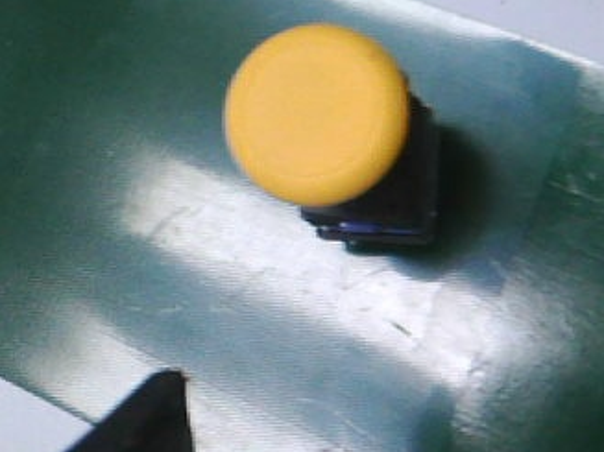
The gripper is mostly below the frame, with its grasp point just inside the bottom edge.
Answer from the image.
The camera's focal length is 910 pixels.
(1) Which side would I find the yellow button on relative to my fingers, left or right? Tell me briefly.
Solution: Measured against the claw, the yellow button lies left.
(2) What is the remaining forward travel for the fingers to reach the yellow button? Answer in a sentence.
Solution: Ignoring sideways offset, the yellow button is ahead of the fingertips along the tool axis by 62 millimeters.
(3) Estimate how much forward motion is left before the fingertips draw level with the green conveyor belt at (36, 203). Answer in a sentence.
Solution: Ignoring sideways offset, the green conveyor belt is ahead of the fingertips along the tool axis by 154 millimeters.
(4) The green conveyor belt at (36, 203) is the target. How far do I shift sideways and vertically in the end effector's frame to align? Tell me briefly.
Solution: Go 115 millimeters to the left and 31 millimeters down.
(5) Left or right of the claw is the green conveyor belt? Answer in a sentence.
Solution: For alignment with the green conveyor belt, the direction of travel is left.
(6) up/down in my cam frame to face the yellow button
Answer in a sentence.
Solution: To aim directly at the yellow button, the end effector must shift, in its own camera frame, up.
